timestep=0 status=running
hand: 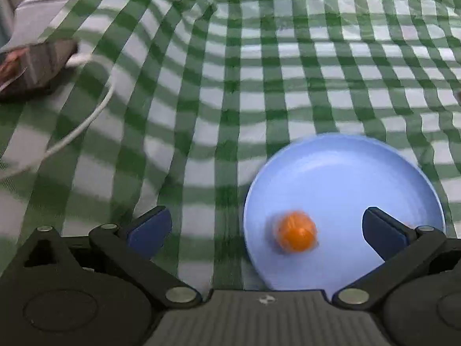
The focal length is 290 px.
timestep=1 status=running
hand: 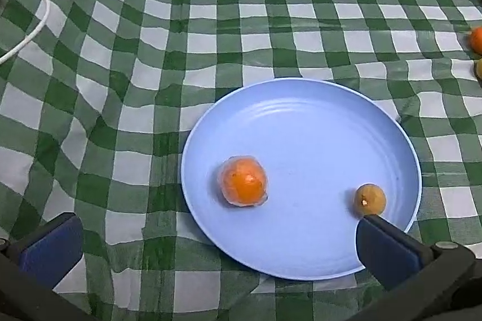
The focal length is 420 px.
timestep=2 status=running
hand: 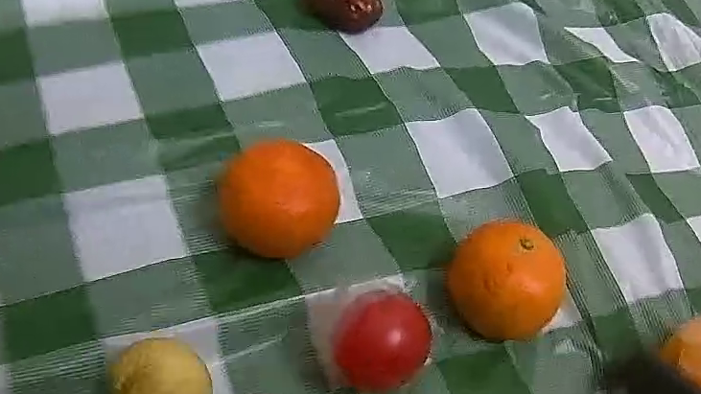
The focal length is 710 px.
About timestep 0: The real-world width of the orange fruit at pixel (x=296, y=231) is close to 3.8 centimeters.
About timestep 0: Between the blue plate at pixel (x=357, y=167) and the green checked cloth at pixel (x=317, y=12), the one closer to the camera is the blue plate.
